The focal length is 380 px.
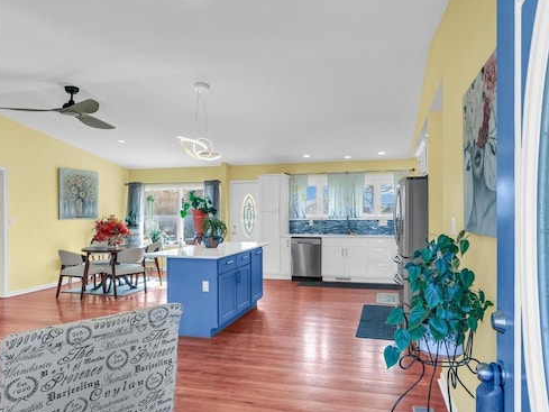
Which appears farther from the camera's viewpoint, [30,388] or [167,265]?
[167,265]

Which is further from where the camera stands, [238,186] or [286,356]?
[238,186]

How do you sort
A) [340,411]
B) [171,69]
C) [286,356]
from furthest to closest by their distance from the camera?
1. [171,69]
2. [286,356]
3. [340,411]

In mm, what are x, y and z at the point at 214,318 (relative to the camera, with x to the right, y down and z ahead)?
(-612, 1168, 3911)

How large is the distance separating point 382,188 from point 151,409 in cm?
615

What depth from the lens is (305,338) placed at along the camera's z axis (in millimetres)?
3805

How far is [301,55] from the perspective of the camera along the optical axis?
3.53 meters

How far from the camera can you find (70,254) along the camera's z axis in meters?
6.00

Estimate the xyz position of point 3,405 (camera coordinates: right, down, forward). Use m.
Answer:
(-0.99, 0.73, 1.42)

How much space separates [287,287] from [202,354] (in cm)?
314

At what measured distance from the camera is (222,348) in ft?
11.8

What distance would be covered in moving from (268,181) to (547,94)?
6890 millimetres

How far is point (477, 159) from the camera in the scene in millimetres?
1573

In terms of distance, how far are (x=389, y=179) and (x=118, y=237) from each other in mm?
4941

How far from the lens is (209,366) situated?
125 inches

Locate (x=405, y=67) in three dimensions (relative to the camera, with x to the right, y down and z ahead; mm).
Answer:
(1301, -1362, 3676)

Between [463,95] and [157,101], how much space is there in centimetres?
402

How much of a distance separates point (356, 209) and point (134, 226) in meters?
4.87

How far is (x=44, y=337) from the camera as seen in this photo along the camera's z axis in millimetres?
1448

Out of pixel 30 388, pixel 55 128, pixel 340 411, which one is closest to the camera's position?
pixel 30 388

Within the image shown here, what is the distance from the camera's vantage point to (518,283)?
28.2 inches

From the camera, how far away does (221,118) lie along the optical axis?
543 cm

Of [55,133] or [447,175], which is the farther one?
[55,133]
